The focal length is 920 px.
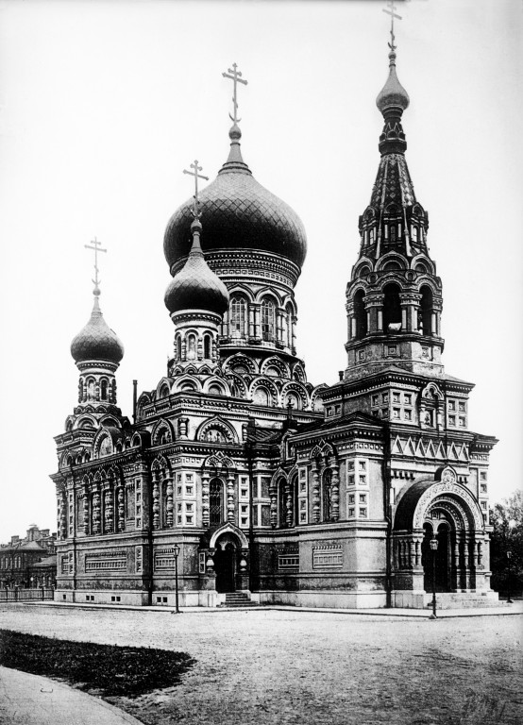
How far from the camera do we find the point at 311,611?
96.6 feet

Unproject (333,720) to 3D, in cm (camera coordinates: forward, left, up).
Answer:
(1031, -81, -402)

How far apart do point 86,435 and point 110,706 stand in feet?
111

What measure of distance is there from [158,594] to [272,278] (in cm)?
1504

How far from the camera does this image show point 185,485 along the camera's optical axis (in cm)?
3472

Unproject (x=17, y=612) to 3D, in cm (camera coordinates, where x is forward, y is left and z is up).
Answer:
(3319, 882, -902)

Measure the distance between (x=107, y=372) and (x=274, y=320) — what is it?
8900mm

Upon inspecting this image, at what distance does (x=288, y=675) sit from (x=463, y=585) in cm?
1937

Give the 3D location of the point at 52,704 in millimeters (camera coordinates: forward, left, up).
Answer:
(10922, 2487, -4070)

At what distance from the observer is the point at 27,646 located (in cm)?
1755

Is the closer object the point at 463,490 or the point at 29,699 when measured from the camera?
the point at 29,699

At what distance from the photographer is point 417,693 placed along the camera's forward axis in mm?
11781

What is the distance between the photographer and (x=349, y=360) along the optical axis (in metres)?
34.3

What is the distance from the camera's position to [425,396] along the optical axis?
32438mm

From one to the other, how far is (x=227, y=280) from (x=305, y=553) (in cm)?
1409

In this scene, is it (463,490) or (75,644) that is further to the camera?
(463,490)

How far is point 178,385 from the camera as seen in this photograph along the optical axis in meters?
36.7

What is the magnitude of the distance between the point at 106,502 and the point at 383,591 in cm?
1503

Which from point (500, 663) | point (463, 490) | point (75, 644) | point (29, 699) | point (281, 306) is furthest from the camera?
point (281, 306)

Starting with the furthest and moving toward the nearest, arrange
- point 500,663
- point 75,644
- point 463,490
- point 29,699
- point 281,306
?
1. point 281,306
2. point 463,490
3. point 75,644
4. point 500,663
5. point 29,699

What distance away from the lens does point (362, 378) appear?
3291 cm

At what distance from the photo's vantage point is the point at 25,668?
14047 mm

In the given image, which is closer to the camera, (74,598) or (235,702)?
(235,702)
